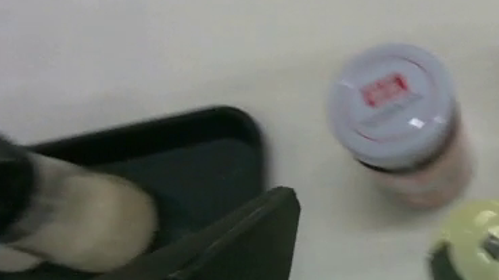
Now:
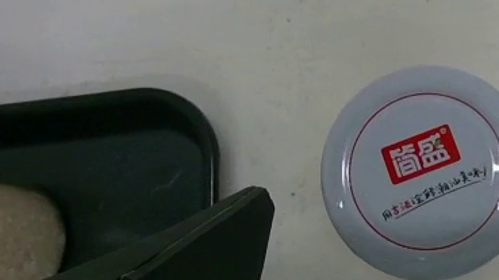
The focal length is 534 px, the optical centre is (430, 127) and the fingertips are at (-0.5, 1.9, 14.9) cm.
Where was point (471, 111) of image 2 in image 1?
[413, 64]
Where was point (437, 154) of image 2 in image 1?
[393, 88]
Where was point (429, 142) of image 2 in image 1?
[388, 82]
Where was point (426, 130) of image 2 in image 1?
[387, 75]
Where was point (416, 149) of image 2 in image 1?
[380, 86]
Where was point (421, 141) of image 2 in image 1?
[383, 81]
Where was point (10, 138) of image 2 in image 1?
[120, 156]
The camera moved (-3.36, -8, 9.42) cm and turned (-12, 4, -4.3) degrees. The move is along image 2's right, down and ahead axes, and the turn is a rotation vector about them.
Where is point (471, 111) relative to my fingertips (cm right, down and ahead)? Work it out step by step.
In image 1: (413, 64)
Lens distortion: small
With the camera's turn undone = (413, 64) rotated by (12, -4, 4.3) degrees = (383, -57)
Shift in y = -57 − 111 = -168 px
Pixels from centre = -57 − 127 = -184 px
Depth = (focal length × move down − pixels from centre × move ahead) ÷ shift = (534 × (-8) − (-184) × 9.42) ÷ (-168) = (-4272 − (-1733.28)) ÷ (-168) = -2538.72 ÷ (-168) = 15.1 cm
Right of the camera = (x − centre x) × depth ÷ focal length = (471 − 430) × 15.1 ÷ 534 = 1.2 cm
Down from the camera = (y − centre y) × depth ÷ focal length = (111 − 127) × 15.1 ÷ 534 = -0.5 cm
From the fingertips = (right, down, depth) − fingertips = (1.2, -0.5, 15.1) − (-0.5, 1.9, 14.9) = (1.7, -2.4, 0.2) cm
If I closed now, would that point be between the fingertips? no
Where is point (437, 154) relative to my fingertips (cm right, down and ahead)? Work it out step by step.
In image 1: (393, 88)
Lens distortion: small
With the camera's turn undone = (393, 88) rotated by (12, -4, 4.3) degrees = (361, -33)
Shift in y = -33 − 154 = -187 px
Pixels from centre = -33 − 127 = -160 px
Depth = (focal length × move down − pixels from centre × move ahead) ÷ shift = (534 × (-8) − (-160) × 9.42) ÷ (-187) = (-4272 − (-1507.2)) ÷ (-187) = -2764.8 ÷ (-187) = 14.8 cm
Right of the camera = (x − centre x) × depth ÷ focal length = (437 − 430) × 14.8 ÷ 534 = 0.2 cm
Down from the camera = (y − centre y) × depth ÷ focal length = (154 − 127) × 14.8 ÷ 534 = 0.7 cm
From the fingertips = (right, down, depth) − fingertips = (0.2, 0.7, 14.8) − (-0.5, 1.9, 14.9) = (0.7, -1.2, -0.1) cm
If I closed now, would that point be between the fingertips? maybe
